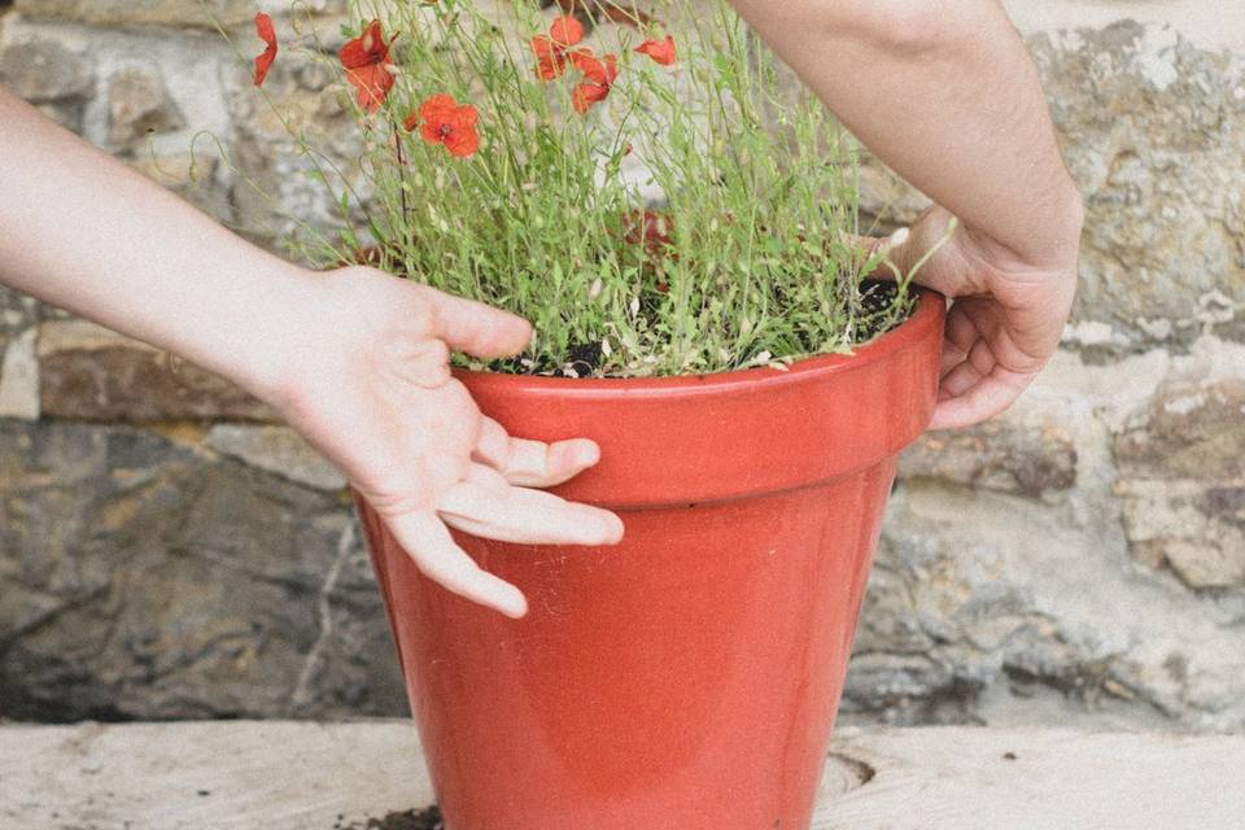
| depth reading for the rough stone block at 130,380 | 1.21 m |
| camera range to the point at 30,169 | 0.82 m |
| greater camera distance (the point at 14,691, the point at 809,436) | The point at 14,691 |
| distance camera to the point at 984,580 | 1.20 m |
